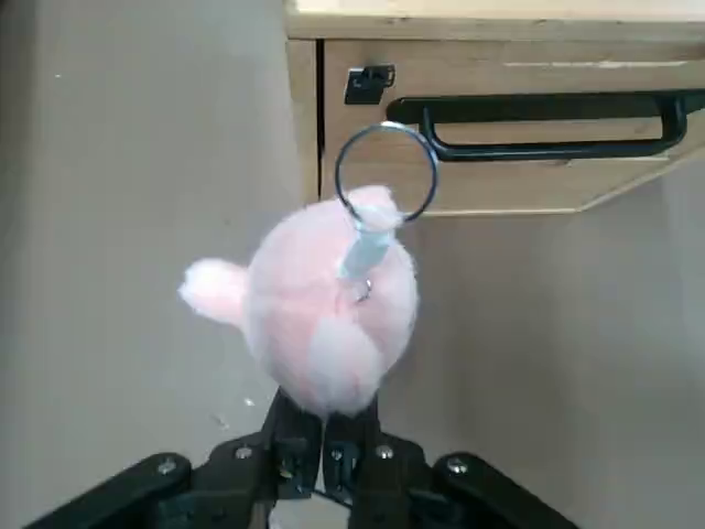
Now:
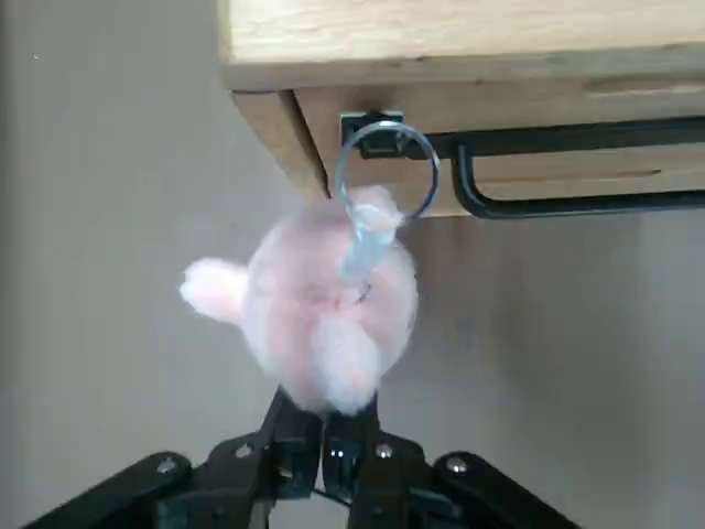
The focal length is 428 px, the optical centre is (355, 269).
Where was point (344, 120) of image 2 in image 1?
[350, 75]
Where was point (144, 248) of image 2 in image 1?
[145, 241]
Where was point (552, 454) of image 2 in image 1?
[509, 423]
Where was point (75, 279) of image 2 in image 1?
[76, 268]
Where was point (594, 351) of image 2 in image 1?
[539, 330]
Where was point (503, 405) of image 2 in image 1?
[465, 379]
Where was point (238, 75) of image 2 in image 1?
[297, 24]
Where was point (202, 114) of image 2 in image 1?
[203, 129]
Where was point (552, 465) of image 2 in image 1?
[510, 433]
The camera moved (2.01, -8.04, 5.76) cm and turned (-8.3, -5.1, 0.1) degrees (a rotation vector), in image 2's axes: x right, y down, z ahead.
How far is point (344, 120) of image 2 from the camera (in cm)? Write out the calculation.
In image 1: (350, 75)
Lens distortion: small
Corrected for the turn = (350, 75) rotated by (8.3, 5.1, -0.1) degrees = (389, -6)
Disparity in y = -6 - 120 = -126 px
Pixels from centre = -6 - 269 = -275 px
Depth = (focal length · move down - pixels from centre · move ahead) / disparity = (428 · (-8.04) - (-275) · 5.76) / (-126) = (-3441.12 - (-1584)) / (-126) = -1857.12 / (-126) = 14.7 cm
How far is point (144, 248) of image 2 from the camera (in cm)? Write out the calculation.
In image 1: (145, 241)
Lens distortion: small
Corrected for the turn = (145, 241) rotated by (8.3, 5.1, -0.1) degrees = (187, 180)
Disparity in y = 180 - 248 = -68 px
Pixels from centre = 180 - 269 = -89 px
Depth = (focal length · move down - pixels from centre · move ahead) / disparity = (428 · (-8.04) - (-89) · 5.76) / (-68) = (-3441.12 - (-512.64)) / (-68) = -2928.48 / (-68) = 43.1 cm
